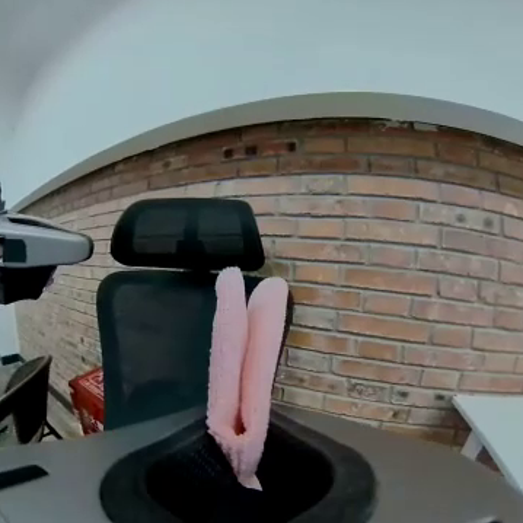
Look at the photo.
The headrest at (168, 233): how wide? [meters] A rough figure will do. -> 0.18 meters
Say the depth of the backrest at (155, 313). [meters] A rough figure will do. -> 0.57 meters
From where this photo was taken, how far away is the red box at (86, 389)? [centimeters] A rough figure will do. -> 71 centimeters
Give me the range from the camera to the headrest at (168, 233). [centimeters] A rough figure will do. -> 51 centimeters
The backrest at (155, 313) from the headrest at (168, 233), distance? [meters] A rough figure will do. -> 0.22 meters
